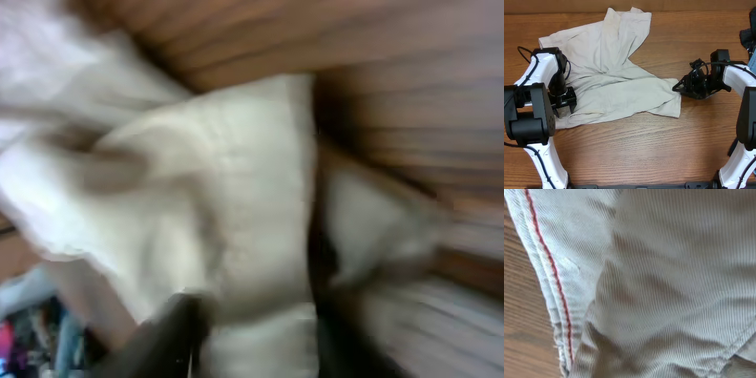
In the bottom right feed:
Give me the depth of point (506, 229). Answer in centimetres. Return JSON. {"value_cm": 10.3}
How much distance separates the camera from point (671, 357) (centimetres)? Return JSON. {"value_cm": 9.5}
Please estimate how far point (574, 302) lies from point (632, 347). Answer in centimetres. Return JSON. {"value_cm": 2.3}
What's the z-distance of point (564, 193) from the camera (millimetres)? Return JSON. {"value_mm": 81}
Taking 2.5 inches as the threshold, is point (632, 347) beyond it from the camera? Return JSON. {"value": true}
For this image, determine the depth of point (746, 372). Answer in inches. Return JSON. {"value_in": 3.6}
